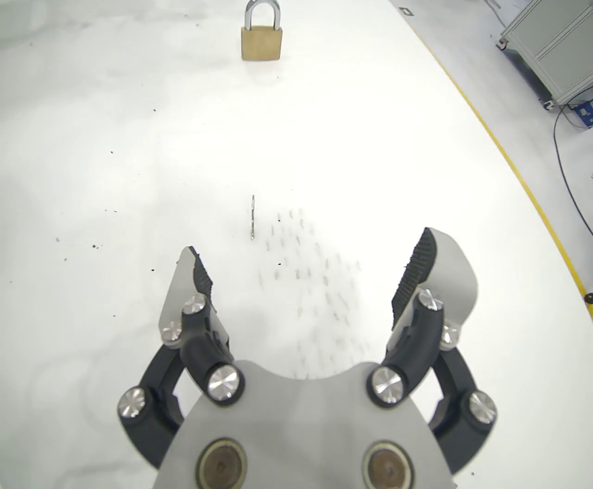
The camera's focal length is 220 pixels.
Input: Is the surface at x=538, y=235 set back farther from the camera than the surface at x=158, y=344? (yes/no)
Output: yes
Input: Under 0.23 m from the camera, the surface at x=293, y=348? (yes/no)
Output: yes
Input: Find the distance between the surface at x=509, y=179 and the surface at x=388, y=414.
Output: 0.360 m
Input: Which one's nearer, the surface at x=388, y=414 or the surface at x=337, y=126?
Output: the surface at x=388, y=414
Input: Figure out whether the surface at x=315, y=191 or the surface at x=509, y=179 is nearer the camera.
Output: the surface at x=315, y=191
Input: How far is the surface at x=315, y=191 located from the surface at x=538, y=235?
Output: 0.288 m
